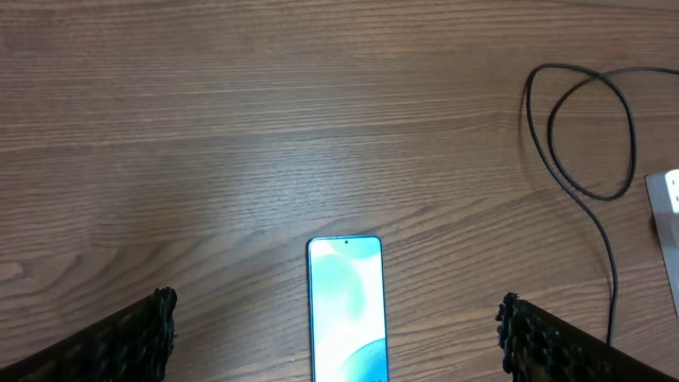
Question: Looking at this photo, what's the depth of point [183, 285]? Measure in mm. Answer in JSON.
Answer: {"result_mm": 299}

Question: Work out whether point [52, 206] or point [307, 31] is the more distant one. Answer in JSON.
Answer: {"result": "point [307, 31]"}

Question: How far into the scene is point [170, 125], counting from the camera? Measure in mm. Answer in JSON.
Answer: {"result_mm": 311}

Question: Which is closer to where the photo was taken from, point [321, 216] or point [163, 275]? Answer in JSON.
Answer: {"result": "point [163, 275]"}

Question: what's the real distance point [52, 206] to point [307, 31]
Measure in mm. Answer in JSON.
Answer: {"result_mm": 281}

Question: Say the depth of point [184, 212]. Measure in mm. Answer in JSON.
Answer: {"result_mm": 306}

